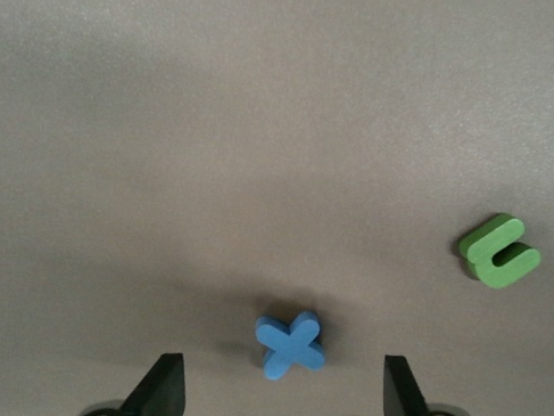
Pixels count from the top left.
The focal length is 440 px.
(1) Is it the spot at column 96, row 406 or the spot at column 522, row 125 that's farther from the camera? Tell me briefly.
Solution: My answer is the spot at column 96, row 406.
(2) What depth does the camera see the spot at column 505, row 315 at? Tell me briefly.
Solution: 171 mm from the camera.
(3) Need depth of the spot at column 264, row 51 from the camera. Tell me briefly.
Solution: Somewhere near 150 mm.
